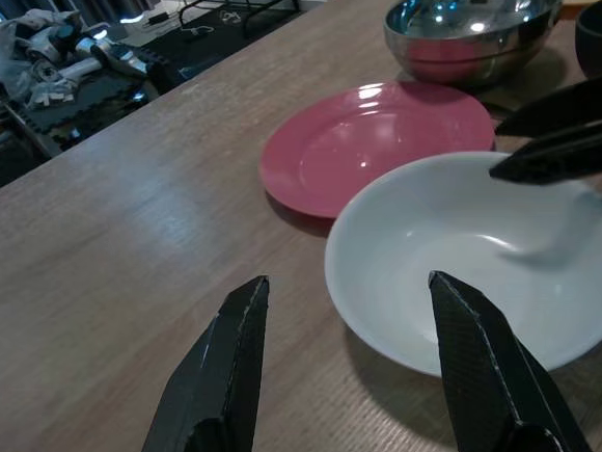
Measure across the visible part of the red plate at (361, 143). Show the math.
Actual size ≈ 20.5 cm
Opposite edges: (264, 186), (470, 96)
Apparent size = √((470 − 264)² + (186 − 96)²) = 225 px
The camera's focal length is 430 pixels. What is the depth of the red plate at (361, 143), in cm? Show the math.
Depth = focal length × actual size / apparent size = 430 × 20.5 / 225 = 39.2 cm
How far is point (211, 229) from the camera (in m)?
0.371
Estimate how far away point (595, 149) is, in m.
0.202
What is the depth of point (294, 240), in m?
0.333
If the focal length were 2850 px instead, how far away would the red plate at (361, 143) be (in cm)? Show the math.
Depth = focal length × actual size / apparent size = 2850 × 20.5 / 225 = 259.7 cm
